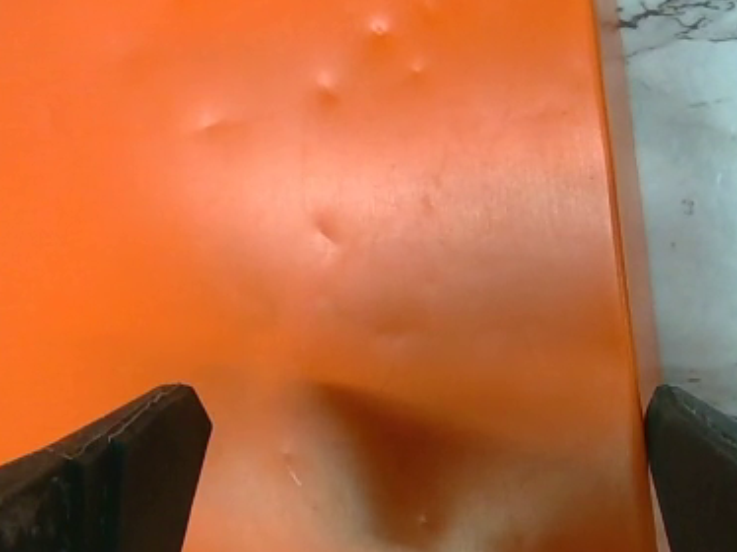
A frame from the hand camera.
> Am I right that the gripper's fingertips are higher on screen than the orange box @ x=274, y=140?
No.
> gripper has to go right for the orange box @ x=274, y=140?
No.
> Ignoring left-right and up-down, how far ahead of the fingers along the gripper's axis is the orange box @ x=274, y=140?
The orange box @ x=274, y=140: 5.1 cm.
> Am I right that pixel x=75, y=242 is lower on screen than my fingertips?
No.
